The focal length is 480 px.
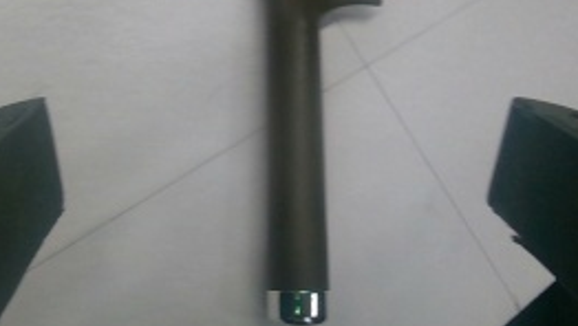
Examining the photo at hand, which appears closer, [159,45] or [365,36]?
[159,45]

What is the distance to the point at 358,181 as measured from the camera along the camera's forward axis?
175 mm

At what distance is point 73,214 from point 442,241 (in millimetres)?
129

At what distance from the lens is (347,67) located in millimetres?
181

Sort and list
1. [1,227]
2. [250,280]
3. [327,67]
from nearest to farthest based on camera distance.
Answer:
[1,227]
[250,280]
[327,67]

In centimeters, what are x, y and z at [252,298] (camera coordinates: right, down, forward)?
(-1.2, 4.4, 15.6)

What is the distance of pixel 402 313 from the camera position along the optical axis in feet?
0.564

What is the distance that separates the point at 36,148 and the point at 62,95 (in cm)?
7.4

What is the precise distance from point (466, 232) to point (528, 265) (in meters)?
0.029

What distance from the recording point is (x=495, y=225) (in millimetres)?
190

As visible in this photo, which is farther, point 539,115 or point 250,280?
point 250,280

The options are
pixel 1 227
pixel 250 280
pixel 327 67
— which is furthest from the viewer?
pixel 327 67

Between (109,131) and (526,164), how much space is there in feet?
0.387

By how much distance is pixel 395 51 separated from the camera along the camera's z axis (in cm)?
18.9

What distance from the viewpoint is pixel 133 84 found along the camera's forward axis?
156 millimetres

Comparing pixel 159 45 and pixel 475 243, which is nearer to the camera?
pixel 159 45

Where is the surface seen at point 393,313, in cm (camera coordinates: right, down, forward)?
(3.6, 5.3, 17.1)

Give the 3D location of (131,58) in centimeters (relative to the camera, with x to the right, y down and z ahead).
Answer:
(-5.3, -3.5, 15.7)

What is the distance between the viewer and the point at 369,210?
175 millimetres

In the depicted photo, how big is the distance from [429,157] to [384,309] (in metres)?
0.059

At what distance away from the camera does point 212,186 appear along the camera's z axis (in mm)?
158

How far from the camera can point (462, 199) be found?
0.614 feet

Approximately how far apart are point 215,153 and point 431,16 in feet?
0.344
